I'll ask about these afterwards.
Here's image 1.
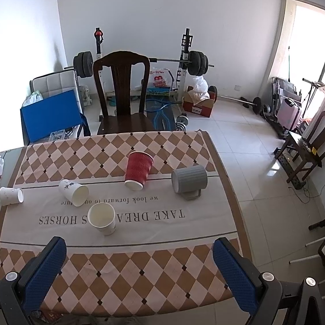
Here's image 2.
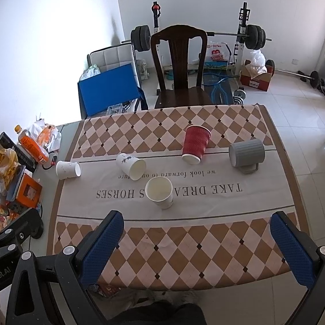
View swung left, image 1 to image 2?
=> Yes
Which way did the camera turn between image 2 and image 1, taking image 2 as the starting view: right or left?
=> Right
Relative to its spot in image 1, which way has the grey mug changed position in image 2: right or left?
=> Right
